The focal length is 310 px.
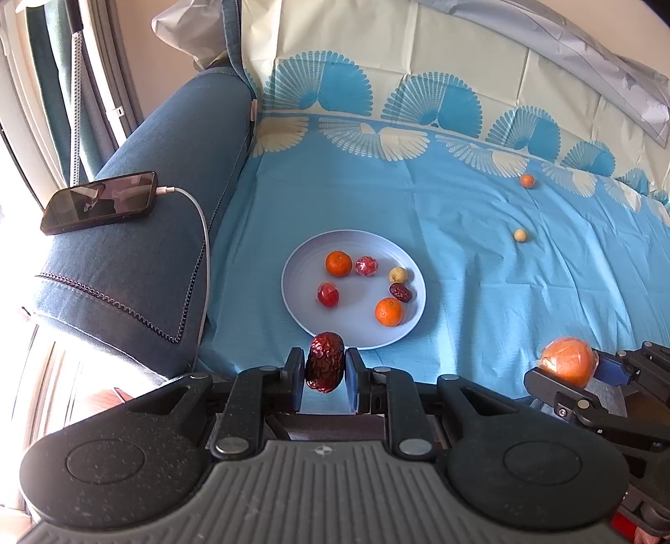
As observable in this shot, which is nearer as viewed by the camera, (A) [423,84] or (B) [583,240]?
(B) [583,240]

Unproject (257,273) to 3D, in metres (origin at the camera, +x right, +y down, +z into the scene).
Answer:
(-0.097, -0.009, 0.438)

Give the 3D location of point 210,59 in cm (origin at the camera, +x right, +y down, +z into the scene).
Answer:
(-29.8, -56.5, 61.3)

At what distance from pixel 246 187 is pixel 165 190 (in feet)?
0.828

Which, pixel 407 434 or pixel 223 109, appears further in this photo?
pixel 223 109

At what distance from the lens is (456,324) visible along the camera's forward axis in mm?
403

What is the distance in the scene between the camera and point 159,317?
11.74 inches

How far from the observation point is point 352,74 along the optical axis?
0.616 meters

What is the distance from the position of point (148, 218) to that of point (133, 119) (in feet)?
2.720

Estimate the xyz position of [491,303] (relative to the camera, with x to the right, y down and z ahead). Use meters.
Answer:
(0.258, 0.037, 0.438)

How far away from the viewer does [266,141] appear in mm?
673

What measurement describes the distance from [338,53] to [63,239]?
2.158 feet

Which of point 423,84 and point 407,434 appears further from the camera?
point 423,84

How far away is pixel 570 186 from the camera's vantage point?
660 mm

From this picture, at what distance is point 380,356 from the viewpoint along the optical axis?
0.385 m

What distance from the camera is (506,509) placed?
36mm

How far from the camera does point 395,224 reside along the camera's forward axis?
531 mm

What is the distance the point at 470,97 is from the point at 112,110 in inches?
36.83

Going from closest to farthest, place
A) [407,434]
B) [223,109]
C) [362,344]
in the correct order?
[407,434]
[362,344]
[223,109]

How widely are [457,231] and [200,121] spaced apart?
0.500 metres

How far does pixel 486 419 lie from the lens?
0.065m

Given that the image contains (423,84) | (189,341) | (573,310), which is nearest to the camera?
(189,341)

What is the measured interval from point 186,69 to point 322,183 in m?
0.676
